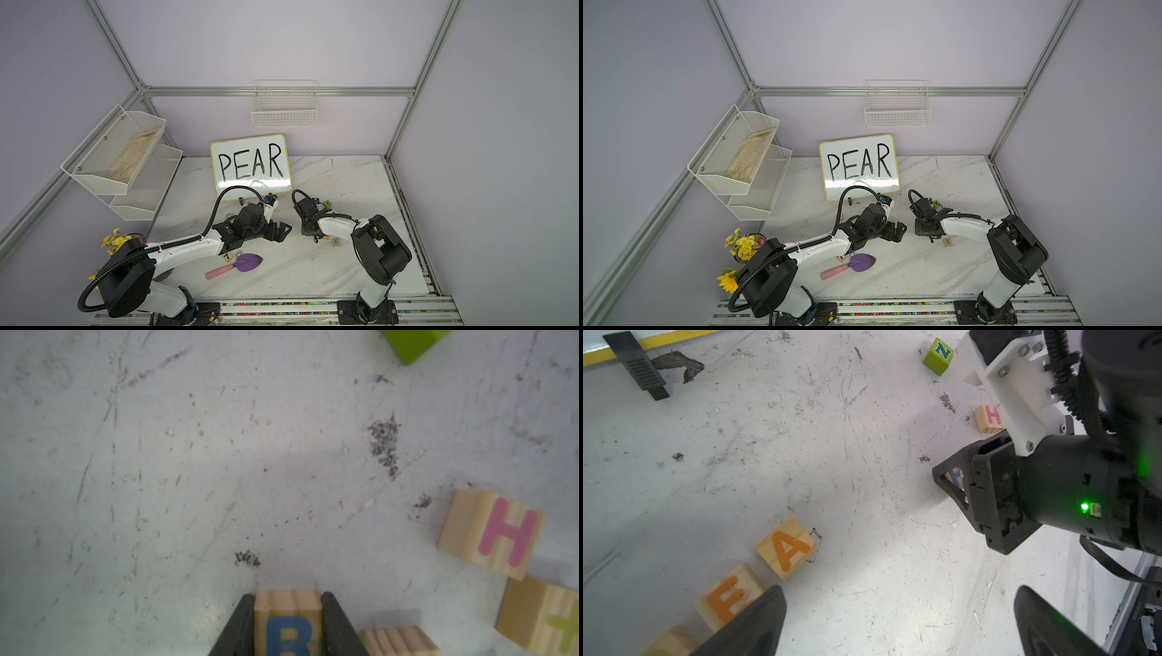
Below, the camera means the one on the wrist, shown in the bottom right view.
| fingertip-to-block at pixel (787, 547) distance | 4 in |
